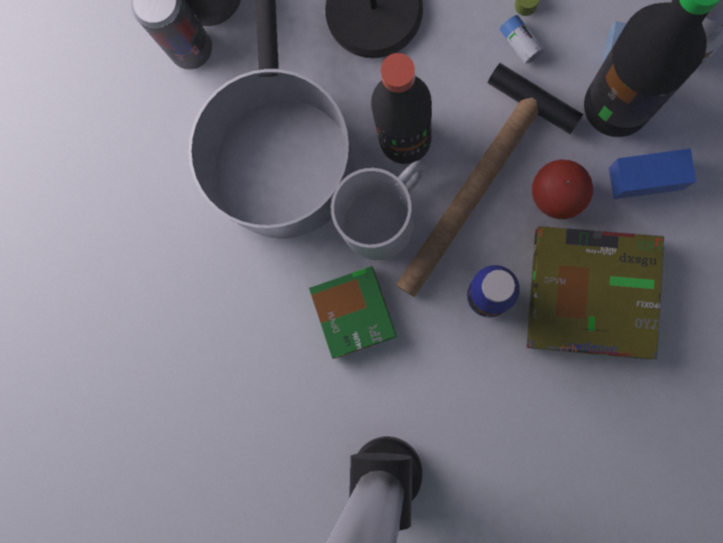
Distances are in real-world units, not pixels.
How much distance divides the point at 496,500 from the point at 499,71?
18.64 inches

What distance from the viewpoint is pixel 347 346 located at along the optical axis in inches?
35.80

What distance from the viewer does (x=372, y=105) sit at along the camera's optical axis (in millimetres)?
815

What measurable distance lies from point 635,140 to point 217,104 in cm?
46.7

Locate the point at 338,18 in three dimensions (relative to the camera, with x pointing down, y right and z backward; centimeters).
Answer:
(-29.2, -2.7, -95.8)

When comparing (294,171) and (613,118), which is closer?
(613,118)

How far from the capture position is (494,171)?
3.022 feet

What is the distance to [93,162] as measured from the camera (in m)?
0.983

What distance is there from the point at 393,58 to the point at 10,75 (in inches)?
20.95

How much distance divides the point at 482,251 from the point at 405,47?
0.254 metres

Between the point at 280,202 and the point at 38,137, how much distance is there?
0.306m

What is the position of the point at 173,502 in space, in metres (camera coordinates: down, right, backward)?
(0.260, -0.211, -0.934)

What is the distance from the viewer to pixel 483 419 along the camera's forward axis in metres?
0.916

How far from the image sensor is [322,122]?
96.1 centimetres

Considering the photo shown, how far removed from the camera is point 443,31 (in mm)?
965

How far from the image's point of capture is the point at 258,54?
88.2cm

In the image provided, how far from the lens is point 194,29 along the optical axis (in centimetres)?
91.0

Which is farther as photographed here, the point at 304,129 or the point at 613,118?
the point at 304,129

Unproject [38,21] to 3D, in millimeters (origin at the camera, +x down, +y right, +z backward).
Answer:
(-303, -392, -1007)

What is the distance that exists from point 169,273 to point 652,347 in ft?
1.781
